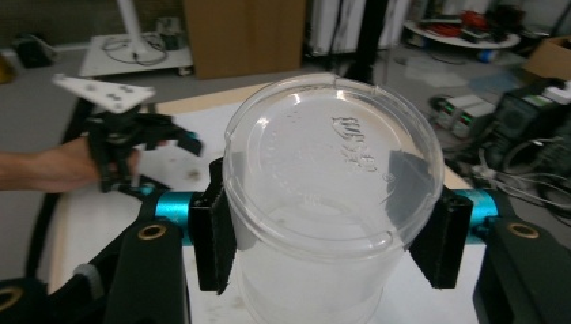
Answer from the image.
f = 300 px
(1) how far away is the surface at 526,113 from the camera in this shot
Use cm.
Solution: roughly 124.0 centimetres
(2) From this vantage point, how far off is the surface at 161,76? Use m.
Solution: roughly 1.939 metres
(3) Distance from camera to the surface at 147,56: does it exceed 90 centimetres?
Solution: yes
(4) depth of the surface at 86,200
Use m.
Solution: roughly 0.417 metres
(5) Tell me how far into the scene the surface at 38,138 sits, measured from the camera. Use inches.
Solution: roughly 58.3 inches
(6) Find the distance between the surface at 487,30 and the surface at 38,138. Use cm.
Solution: roughly 315.5 centimetres
